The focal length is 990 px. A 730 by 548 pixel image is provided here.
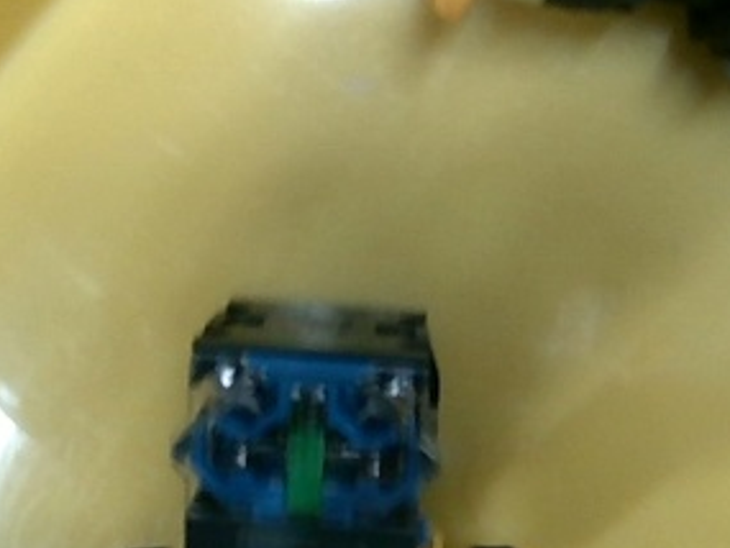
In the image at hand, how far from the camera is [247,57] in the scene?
0.154 m

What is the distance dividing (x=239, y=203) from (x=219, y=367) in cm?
3.4

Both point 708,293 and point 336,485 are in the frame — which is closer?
point 336,485

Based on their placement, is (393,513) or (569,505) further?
(569,505)

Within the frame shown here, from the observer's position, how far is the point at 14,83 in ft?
0.513

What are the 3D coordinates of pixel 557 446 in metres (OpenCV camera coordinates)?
(0.032, 0.029, 0.168)

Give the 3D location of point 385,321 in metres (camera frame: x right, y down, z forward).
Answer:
(0.003, 0.007, 0.155)

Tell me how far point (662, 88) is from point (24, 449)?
0.398ft

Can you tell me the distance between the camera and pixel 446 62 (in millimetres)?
154

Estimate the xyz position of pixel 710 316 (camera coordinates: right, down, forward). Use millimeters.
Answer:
(57, 7, 162)

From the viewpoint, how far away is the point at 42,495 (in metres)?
0.173

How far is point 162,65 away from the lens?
0.509 ft

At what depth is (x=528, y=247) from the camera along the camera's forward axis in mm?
160

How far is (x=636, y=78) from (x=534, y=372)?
51 millimetres

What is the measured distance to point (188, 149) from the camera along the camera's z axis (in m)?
0.158

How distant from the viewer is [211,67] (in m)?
0.155

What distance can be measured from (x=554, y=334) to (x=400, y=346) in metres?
0.033

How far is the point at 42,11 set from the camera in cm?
15.2

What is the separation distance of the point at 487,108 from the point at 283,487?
0.066m

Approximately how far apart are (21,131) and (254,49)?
40 millimetres
